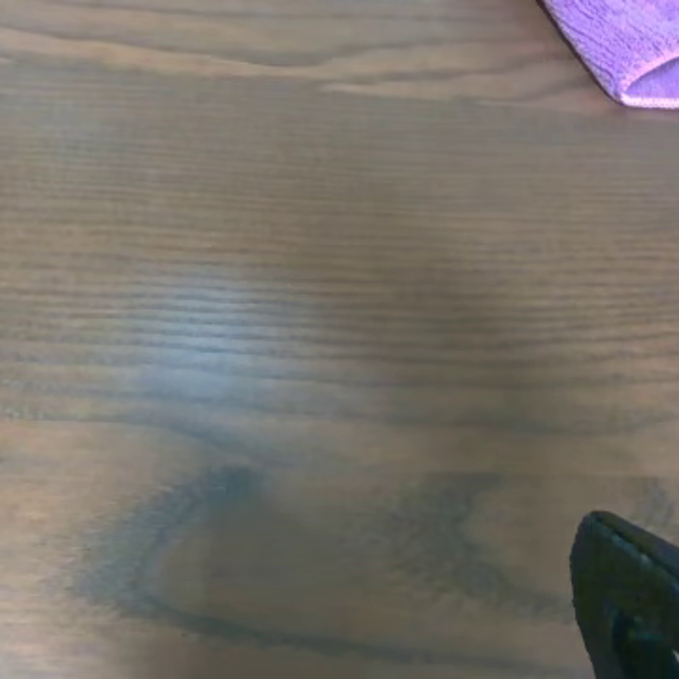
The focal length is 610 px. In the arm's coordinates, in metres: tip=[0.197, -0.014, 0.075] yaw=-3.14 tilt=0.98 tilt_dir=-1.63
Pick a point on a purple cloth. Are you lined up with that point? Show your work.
Purple cloth: pixel (662, 53)
Going straight down, the gripper lands at: (234, 625)
Offset right in the image ~ 0.199 m
Offset up in the image ~ 0.257 m
Image right, in the arm's axes = (cos(yaw), sin(yaw)) = (cos(-3.14), sin(-3.14)) = (-1.000, -0.002)
Image up, in the arm's axes = (-sin(yaw), cos(yaw)) = (0.002, -1.000)
Move = offset right * image right + offset up * image up = 0.199 * (-1.000, -0.002) + 0.257 * (0.002, -1.000) = (-0.198, -0.257) m
Goal = tip + move = (0.197, -0.014) + (-0.198, -0.257) = (-0.001, -0.271) m
Length of the move = sqrt((-0.198)**2 + (-0.257)**2) = 0.324 m
Lined up (within 0.02 m)? 0.324 >= 0.02, so no
